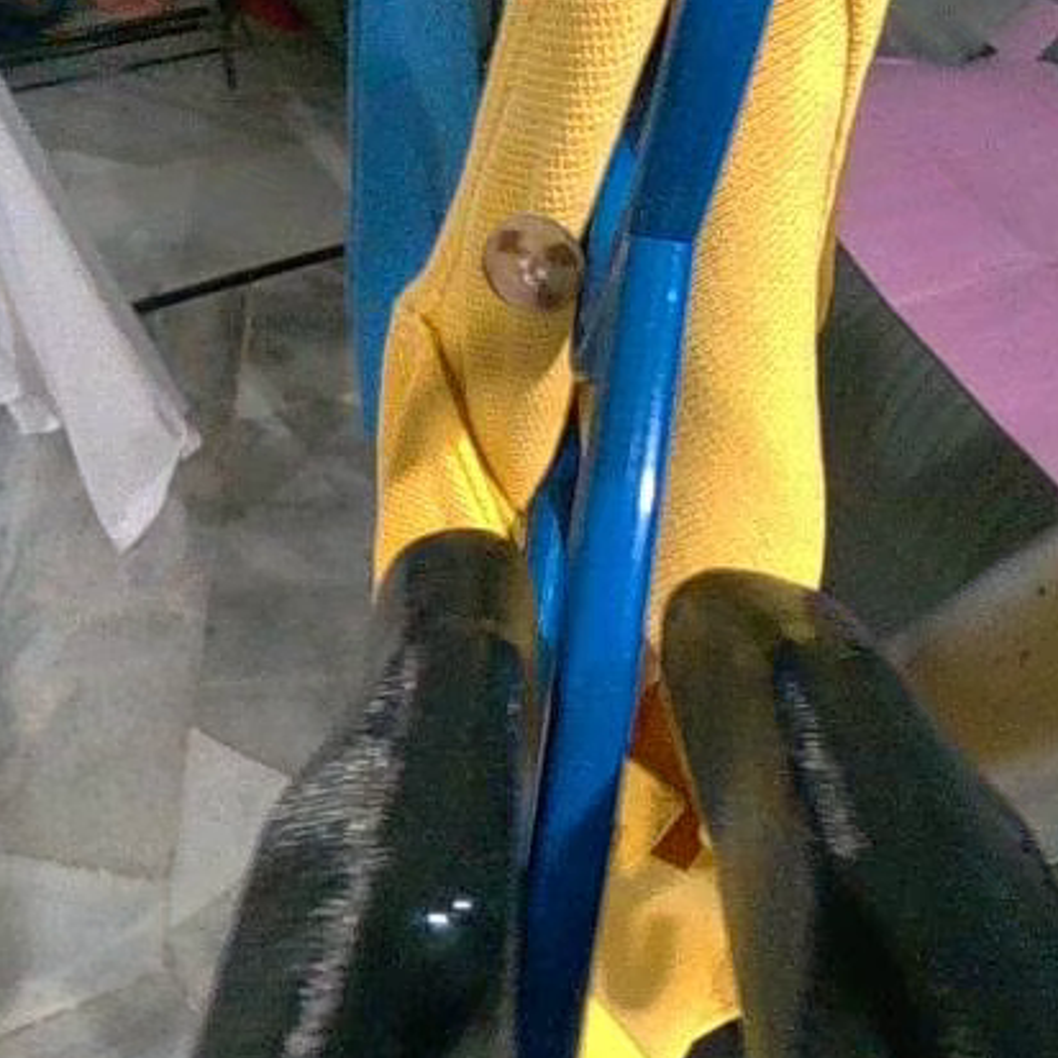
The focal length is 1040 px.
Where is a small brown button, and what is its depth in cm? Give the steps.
Position in the image: (531, 257)
Edges: (484, 253), (580, 270)
Size in pixels = √((580 − 484)² + (270 − 253)²) = 97 px
True size ≈ 1.1 cm
Depth = focal length × true size ÷ size in pixels = 1040 × 1.1 ÷ 97 = 11.8 cm
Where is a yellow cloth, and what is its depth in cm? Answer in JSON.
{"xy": [480, 372], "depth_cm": 12.0}
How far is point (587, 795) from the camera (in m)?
0.09
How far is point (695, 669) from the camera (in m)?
0.09
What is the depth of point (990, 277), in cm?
78.8
